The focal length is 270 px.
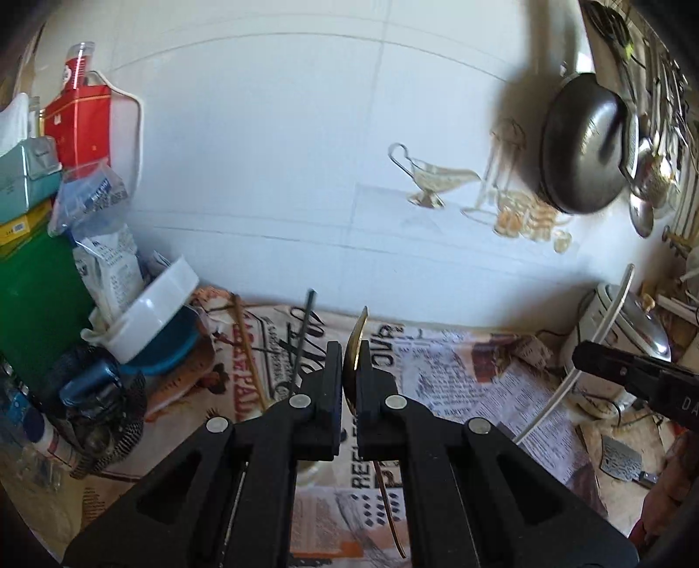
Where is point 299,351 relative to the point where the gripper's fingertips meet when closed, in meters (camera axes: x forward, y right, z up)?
(0.276, -0.080, -0.074)

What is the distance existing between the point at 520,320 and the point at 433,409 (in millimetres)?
270

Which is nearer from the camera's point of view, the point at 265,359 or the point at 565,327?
the point at 265,359

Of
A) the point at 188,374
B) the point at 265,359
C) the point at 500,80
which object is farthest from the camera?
the point at 265,359

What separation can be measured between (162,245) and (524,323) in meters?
0.71

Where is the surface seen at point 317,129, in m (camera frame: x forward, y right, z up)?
(0.292, -0.040, 0.188)

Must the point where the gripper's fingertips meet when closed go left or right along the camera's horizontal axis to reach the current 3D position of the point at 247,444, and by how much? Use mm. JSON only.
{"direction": "left", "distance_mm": 29}

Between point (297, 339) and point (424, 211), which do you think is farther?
point (297, 339)

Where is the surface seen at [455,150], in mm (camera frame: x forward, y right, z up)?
(303, 138, 171)

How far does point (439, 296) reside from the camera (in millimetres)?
434

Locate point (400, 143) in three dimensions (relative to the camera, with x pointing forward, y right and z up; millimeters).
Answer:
(302, 63, 173)

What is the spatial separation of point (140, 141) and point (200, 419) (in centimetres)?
41.7

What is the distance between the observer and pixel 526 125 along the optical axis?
0.882 feet

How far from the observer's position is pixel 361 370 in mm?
94

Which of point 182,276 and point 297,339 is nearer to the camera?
point 182,276

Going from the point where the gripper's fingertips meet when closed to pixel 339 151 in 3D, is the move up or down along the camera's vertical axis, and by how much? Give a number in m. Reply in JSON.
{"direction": "up", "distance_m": 0.197}

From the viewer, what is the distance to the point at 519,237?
1.213 feet

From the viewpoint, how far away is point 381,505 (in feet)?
0.78

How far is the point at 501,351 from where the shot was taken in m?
0.49

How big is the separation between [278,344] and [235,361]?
0.08m

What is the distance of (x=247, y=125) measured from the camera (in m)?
0.28

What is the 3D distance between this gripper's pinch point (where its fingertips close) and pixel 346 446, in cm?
25.0

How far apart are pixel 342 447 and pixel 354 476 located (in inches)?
1.75

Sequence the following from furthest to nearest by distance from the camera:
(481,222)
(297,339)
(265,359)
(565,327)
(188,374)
(565,327) → (297,339) → (265,359) → (481,222) → (188,374)

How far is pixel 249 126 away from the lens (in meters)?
0.29

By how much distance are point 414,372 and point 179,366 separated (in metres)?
0.38

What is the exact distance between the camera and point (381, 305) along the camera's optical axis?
1.460 feet
